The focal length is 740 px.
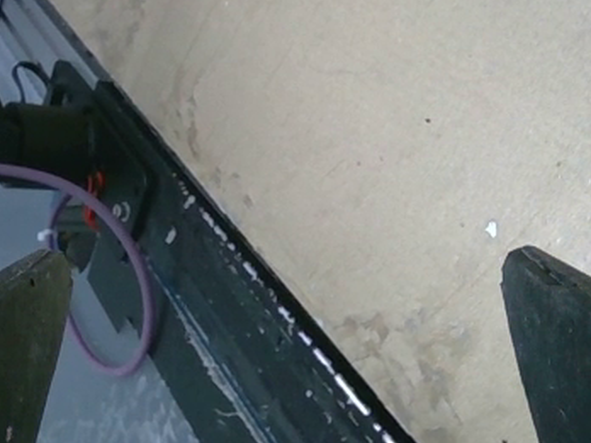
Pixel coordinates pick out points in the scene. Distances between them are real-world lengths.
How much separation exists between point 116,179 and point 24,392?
40.1cm

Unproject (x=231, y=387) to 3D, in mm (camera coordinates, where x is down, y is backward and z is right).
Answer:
(91, -409, -35)

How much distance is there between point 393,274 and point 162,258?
199mm

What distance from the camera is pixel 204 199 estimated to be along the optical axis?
0.456 meters

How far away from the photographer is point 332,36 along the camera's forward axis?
35.6 cm

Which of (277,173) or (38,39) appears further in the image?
(38,39)

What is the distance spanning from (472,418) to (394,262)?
0.072 metres

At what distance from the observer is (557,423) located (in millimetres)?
122

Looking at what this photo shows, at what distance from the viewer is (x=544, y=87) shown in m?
0.266

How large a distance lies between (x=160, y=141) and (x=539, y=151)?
296mm

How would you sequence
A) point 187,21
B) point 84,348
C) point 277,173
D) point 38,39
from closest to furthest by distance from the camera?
point 277,173
point 187,21
point 84,348
point 38,39

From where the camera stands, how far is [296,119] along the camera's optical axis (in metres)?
0.378

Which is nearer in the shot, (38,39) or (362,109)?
(362,109)

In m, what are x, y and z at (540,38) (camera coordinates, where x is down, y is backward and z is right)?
(-0.068, -0.267, 0.090)

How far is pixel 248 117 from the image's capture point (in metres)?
0.411

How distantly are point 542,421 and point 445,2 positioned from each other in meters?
0.214

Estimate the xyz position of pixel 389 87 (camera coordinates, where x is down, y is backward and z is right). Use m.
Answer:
(-0.060, -0.327, 0.042)

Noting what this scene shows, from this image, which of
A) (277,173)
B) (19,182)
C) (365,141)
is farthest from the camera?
(19,182)

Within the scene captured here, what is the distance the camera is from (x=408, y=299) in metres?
0.318

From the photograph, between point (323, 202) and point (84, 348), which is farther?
point (84, 348)

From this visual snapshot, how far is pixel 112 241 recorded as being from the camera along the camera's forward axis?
0.516 m

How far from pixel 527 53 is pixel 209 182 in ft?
0.729

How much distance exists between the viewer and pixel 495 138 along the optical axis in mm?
283
